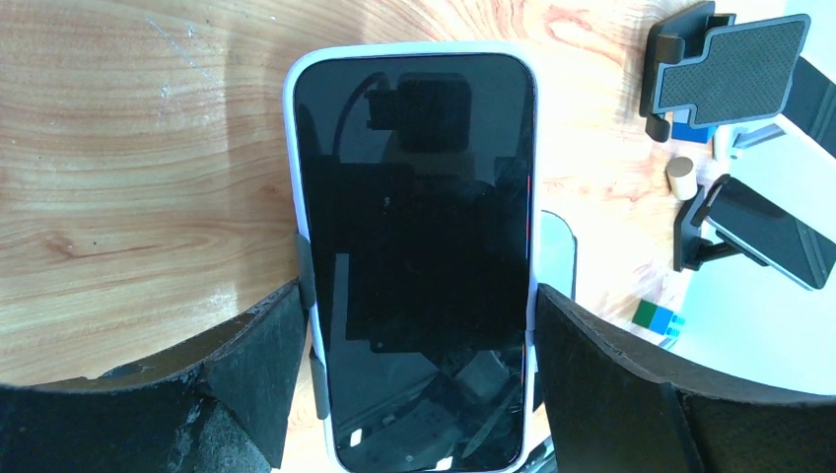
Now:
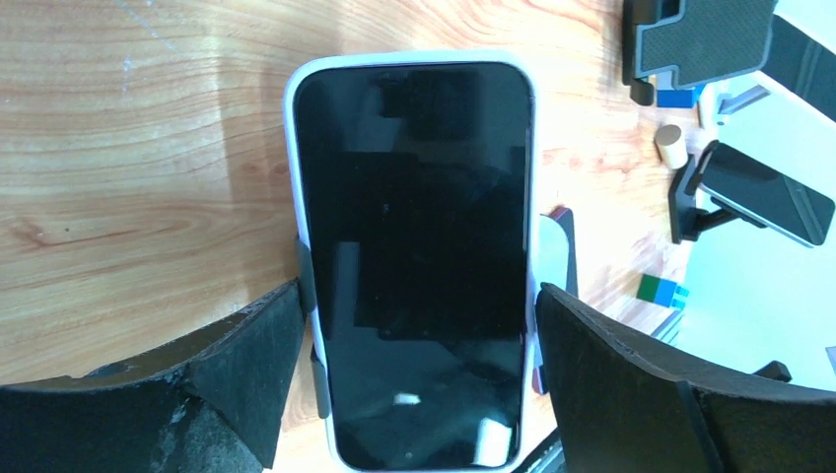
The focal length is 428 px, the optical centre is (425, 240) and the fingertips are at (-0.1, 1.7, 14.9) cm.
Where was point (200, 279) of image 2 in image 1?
[213, 292]
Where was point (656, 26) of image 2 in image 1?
[677, 65]
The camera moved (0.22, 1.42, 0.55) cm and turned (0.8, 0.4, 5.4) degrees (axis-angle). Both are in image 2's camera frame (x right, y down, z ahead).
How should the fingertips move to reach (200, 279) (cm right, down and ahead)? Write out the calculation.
Same point in image 1: (213, 292)
Lens distortion: small
Corrected for the turn = (213, 292) rotated by (-0.8, -0.4, -5.4) degrees = (215, 318)
Parallax in y = 318 - 279 = 39 px
Pixels from centre = 318 - 240 = 78 px
Depth = (focal length * move down - pixels from centre * move ahead) / parallax = (428 * 1.42 - 78 * 0.55) / 39 = (607.76 - 42.9) / 39 = 564.86 / 39 = 14.5 cm
Right of the camera = (x - centre x) * depth / focal length = (200 - 425) * 14.5 / 428 = -7.6 cm
Down from the camera = (y - centre y) * depth / focal length = (279 - 240) * 14.5 / 428 = 1.3 cm
Offset = (right, down, depth) - fingertips = (-7.6, 1.3, 14.5) - (-0.1, 1.7, 14.9) = (-7.5, -0.4, -0.4) cm
If I closed now, would that point be between the fingertips? no
